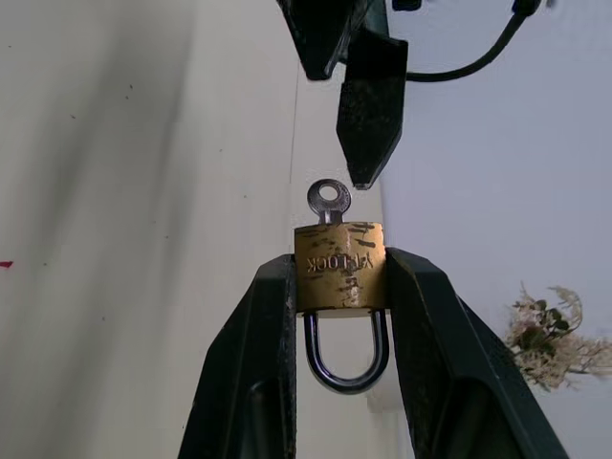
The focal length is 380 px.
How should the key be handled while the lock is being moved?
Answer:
Avoid knocking or pushing sideways on the key, since it could bend or snap while it's in the lock.
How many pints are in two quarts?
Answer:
There are four pints in two quarts.
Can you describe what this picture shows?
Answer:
Dark gripper fingers hold a worn brass padlock with a key in it, in front of pale surfaces, with a dried-looking plant off to the right.
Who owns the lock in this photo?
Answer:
The photo doesn't show who the lock belongs to.
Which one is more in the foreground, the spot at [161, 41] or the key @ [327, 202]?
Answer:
key @ [327, 202]
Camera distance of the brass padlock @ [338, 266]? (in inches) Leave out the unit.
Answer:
3.7
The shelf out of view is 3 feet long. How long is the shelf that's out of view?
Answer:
The shelf is 3 feet long.
